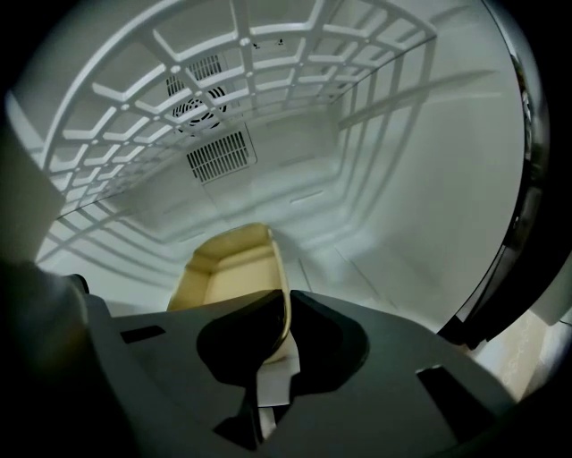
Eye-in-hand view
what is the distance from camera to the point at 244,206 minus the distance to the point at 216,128 ~0.059 m.
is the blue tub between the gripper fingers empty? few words It's pale yellow, not blue.
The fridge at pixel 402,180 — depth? ~0.101 m.
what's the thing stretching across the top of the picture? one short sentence It's a white open-grid shelf rack.
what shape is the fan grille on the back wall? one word Round
